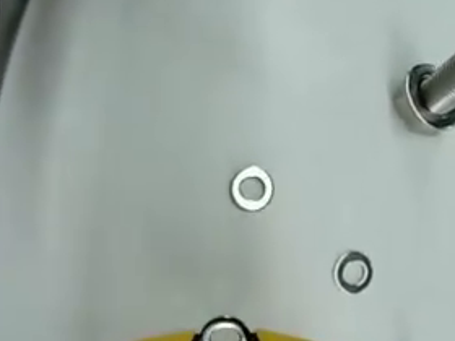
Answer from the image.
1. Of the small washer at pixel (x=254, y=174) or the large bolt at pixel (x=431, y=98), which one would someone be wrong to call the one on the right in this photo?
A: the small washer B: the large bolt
A
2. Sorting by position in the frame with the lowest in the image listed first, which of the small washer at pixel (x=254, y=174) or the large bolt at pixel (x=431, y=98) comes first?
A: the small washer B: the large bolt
A
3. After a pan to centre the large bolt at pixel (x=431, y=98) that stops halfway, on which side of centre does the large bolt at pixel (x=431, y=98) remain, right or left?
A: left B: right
B
